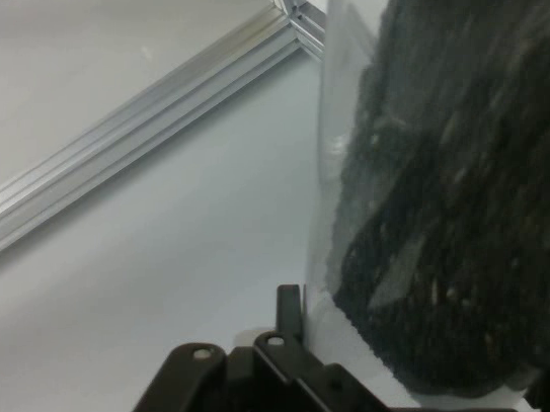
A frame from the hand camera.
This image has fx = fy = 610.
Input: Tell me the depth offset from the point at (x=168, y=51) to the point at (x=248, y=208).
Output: -154 mm
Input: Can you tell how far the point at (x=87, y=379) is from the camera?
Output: 706 mm
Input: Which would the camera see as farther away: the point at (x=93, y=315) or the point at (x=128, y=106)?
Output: the point at (x=128, y=106)
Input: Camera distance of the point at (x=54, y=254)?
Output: 841 mm
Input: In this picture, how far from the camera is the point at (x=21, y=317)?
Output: 793 mm
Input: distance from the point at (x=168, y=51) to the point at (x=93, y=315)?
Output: 415 mm
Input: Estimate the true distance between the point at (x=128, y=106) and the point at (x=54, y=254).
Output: 229 mm
